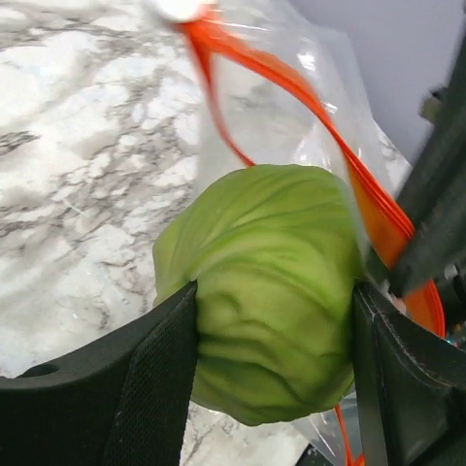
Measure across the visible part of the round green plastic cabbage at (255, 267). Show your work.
Actual size ~ 8.9 cm
Edge pixels: (234, 172), (291, 420)
Apparent size = sqrt((291 - 234)**2 + (420 - 172)**2) = 254 px
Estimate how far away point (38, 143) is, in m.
0.374
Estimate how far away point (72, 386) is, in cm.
6.0
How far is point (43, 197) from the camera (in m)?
0.354
